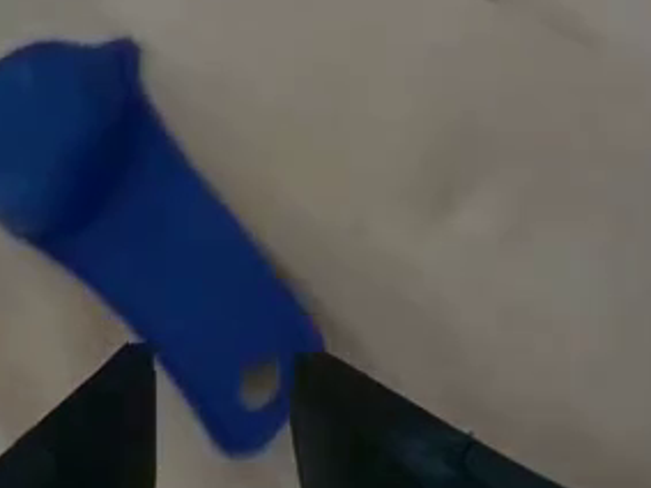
The surface at (60,468) vs the surface at (12,413), which is nearer the lens? Reply in plain English.
In the comparison between the surface at (60,468) and the surface at (12,413), the closer to the camera is the surface at (60,468).
How far does the surface at (83,261) lie from the point of view of this shot? Reply in plain English.
Measured from the camera, the surface at (83,261) is 6.6 inches away.
Straight-line distance, the surface at (60,468) to the surface at (83,261)? Reply in plain English.
A straight line from the surface at (60,468) to the surface at (83,261) would be 4.4 inches long.
depth from camera for the surface at (116,371)
Reply in plain English.
From the lens, the surface at (116,371) is about 3.6 inches away.
The surface at (378,226) is how far from the camera? Reply in plain English.
The depth of the surface at (378,226) is 5.6 inches.
Which one is deeper in the image, the surface at (353,456) or the surface at (70,339)? Reply in plain English.
Comparing how far the surface at (70,339) and the surface at (353,456) are from the camera, the farther is the surface at (70,339).
